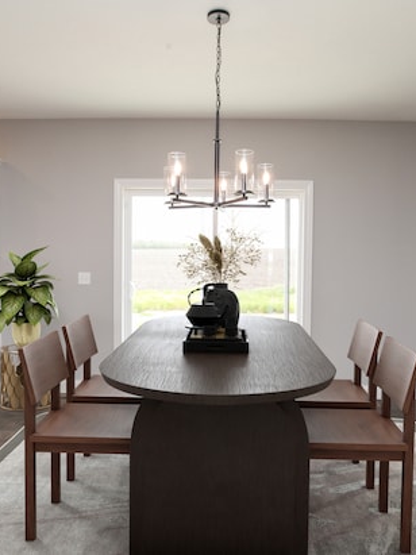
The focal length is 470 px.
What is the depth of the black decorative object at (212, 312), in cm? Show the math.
Endpoints: (186, 313), (240, 313)
Physical span ≈ 27.8 cm
Span in pixels = 240 - 186 = 54 px
Depth = focal length * physical span / span in pixels = 470 * 27.8 / 54 = 242.0 cm
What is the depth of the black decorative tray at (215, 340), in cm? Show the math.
Endpoints: (183, 341), (248, 342)
Physical span ≈ 31.9 cm
Span in pixels = sqrt((248 - 183)^2 + (342 - 341)^2) = 65 px
Depth = focal length * physical span / span in pixels = 470 * 31.9 / 65 = 230.7 cm
